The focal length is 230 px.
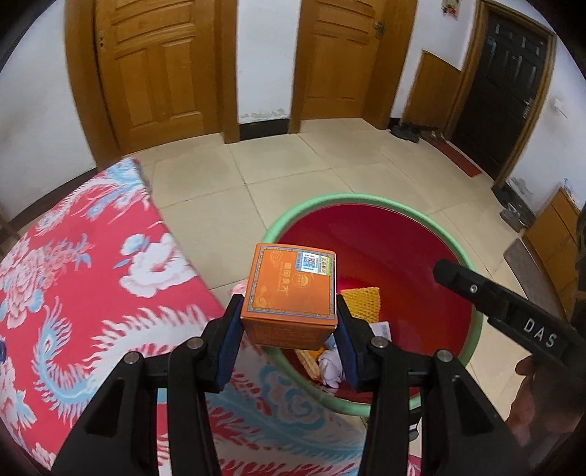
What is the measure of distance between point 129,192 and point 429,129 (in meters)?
2.573

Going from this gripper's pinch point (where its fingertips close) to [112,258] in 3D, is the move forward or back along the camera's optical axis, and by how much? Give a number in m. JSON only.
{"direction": "forward", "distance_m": 0.031}

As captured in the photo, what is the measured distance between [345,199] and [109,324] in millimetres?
273

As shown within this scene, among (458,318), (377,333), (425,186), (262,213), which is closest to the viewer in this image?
(458,318)

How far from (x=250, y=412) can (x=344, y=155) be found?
4.760 ft

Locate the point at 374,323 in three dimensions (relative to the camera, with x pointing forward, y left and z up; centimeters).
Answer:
(37.1, -15.2, -14.7)

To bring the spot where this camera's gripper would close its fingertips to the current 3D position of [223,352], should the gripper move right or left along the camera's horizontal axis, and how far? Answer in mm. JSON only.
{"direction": "left", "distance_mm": 25}

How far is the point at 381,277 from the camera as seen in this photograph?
36.5cm

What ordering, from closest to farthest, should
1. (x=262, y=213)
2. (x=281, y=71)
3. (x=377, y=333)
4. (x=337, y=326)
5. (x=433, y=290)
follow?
(x=337, y=326)
(x=433, y=290)
(x=377, y=333)
(x=262, y=213)
(x=281, y=71)

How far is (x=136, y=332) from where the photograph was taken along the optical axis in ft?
0.415

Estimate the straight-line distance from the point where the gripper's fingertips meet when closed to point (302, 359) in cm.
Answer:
23.8

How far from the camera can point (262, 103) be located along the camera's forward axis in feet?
3.974

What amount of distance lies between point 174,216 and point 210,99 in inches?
34.79

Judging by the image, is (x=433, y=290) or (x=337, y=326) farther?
(x=433, y=290)

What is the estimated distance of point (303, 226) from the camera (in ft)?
0.820

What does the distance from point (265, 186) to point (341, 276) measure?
31.80 inches

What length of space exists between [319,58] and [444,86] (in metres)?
1.346

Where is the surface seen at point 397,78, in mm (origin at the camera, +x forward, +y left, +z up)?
(1317, -869, 1329)

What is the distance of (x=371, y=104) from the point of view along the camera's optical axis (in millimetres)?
1655

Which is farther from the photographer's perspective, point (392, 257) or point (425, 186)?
point (425, 186)

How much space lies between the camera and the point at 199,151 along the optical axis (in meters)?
1.268

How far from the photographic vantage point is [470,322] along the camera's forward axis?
0.164 metres

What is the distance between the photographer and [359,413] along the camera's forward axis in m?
0.131

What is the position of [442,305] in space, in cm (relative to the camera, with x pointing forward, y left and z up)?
(23.4, -19.7, -8.1)

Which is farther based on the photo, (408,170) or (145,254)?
(408,170)

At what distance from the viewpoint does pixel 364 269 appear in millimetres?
369

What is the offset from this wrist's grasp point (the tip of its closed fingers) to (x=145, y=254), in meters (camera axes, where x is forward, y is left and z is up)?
(0.038, 0.126, 0.024)
